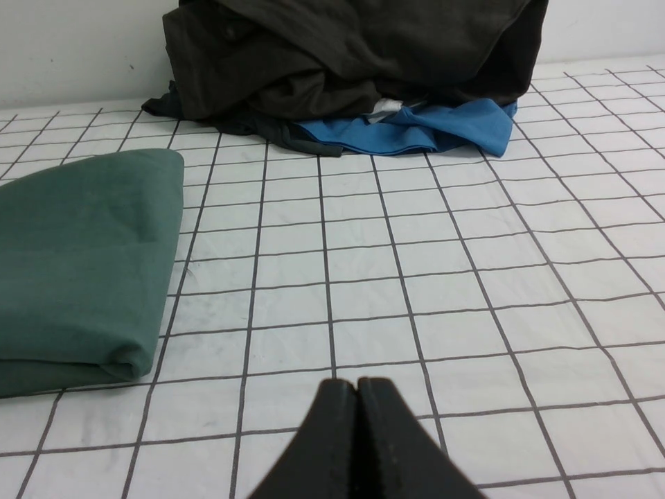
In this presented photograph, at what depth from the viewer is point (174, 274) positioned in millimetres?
413

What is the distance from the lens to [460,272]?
0.408 m

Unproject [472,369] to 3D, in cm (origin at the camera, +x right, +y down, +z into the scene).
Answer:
(7.3, 6.3, 33.1)

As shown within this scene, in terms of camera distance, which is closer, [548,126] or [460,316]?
[460,316]

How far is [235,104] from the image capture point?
591mm

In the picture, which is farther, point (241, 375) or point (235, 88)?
point (235, 88)

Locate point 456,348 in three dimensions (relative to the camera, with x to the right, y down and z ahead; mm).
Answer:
(68, 54, 345)

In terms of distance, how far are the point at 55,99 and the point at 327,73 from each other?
1.094 ft

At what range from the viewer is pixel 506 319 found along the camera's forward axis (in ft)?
1.194

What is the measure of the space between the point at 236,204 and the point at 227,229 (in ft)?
0.132

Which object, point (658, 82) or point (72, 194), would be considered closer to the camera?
point (72, 194)

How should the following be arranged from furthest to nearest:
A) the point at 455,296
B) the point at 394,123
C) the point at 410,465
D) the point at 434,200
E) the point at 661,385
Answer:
the point at 394,123 > the point at 434,200 > the point at 455,296 > the point at 661,385 > the point at 410,465

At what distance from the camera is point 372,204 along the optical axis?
0.485 meters

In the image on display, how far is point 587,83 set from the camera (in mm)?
706

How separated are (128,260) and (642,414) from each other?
287 millimetres

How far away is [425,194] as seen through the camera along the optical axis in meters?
0.498

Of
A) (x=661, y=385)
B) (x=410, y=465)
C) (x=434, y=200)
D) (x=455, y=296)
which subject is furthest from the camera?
(x=434, y=200)

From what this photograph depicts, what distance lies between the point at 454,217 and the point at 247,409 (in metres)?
0.228

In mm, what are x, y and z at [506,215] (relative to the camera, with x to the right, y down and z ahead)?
(129, -25, 469)

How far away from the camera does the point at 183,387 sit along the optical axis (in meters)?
0.327

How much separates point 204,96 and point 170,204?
0.672 feet

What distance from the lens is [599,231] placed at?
1.464 ft

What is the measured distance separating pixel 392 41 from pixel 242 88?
0.142 metres
